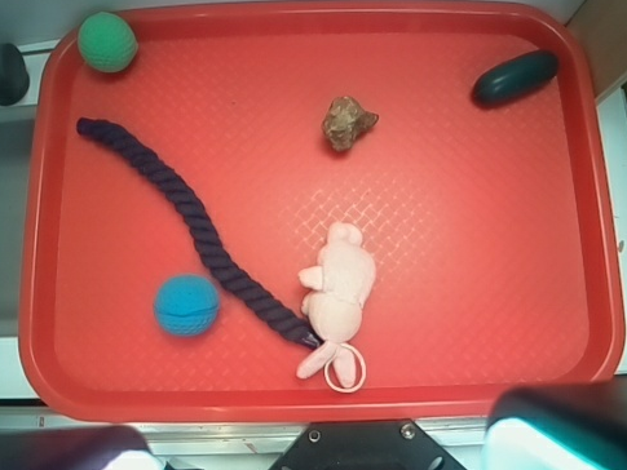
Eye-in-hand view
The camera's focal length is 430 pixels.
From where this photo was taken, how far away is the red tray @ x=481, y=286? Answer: 11.8 in
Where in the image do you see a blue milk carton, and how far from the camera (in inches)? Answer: no blue milk carton in this image
